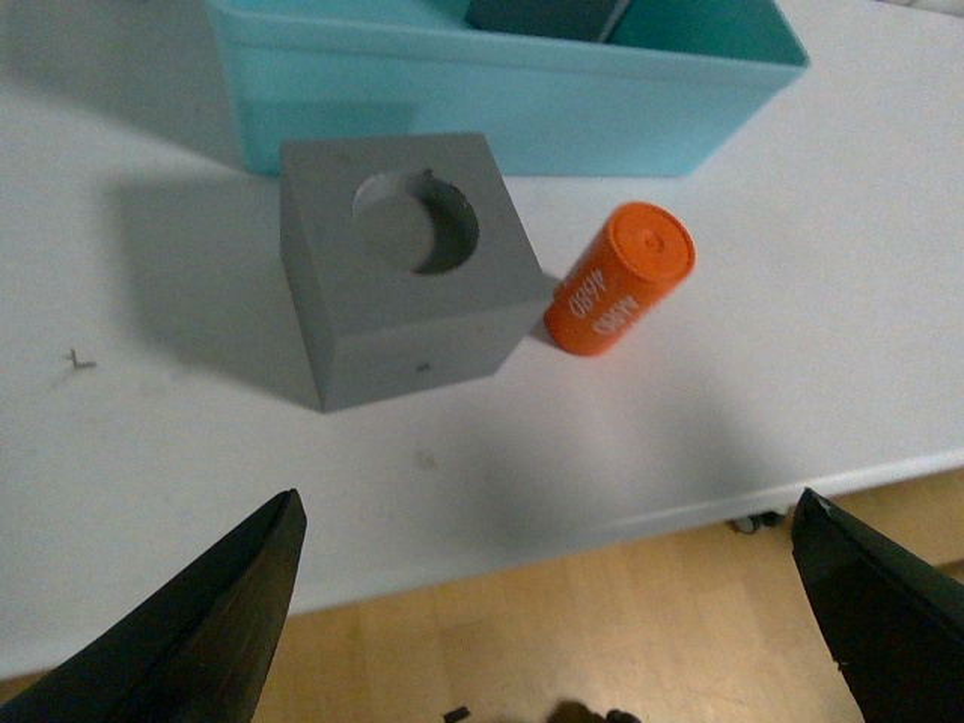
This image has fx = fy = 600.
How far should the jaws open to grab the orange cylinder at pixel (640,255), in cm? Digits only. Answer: 4.0
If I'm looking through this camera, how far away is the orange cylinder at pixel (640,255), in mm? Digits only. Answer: 263
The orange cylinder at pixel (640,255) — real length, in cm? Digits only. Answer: 8.6
